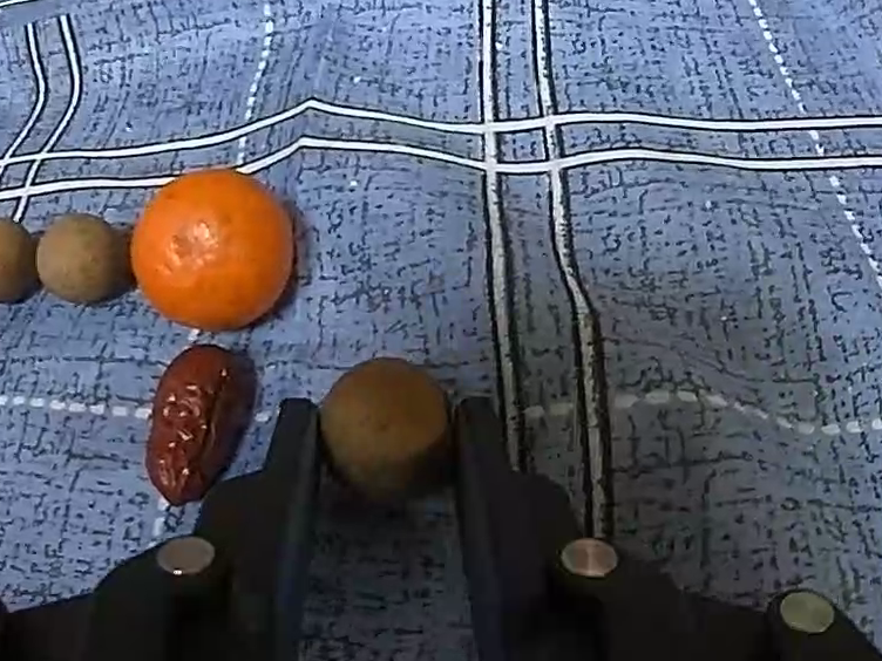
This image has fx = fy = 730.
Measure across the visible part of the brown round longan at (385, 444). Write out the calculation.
Real span: about 2.4 cm
Edges: (382, 357), (388, 504)
Span in pixels = sqrt((388 - 382)^2 + (504 - 357)^2) = 147 px
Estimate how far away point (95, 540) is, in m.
0.124
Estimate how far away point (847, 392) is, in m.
0.113
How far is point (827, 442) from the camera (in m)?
0.107
